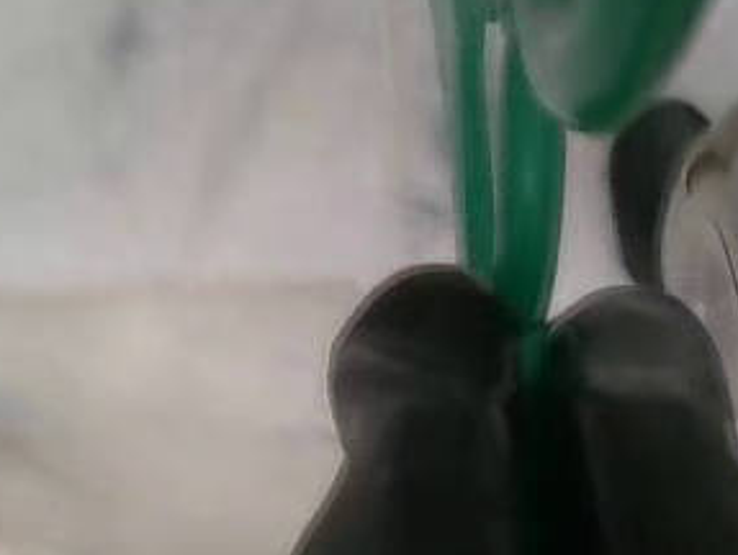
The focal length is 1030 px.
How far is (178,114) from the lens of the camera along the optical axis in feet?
2.085

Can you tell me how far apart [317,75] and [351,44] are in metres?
0.027

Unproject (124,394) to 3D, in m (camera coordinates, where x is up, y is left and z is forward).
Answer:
(-0.076, 0.156, 0.680)

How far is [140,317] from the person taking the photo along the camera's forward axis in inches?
26.23

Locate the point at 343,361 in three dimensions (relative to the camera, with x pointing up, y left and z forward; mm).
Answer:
(-7, 2, 90)

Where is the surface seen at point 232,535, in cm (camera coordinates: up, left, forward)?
(-17.2, 9.0, 69.4)

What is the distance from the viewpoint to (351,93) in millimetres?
619

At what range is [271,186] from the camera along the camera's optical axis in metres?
0.637

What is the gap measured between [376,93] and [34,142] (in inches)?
8.36

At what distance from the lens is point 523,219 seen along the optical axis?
96 millimetres

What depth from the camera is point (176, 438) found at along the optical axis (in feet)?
2.239

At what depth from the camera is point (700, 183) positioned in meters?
0.284

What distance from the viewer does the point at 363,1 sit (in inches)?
23.89

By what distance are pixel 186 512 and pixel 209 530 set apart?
1.9cm

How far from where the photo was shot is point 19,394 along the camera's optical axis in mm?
690

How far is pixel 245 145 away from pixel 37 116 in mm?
129

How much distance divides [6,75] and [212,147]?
0.433ft

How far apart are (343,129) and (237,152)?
0.066 m
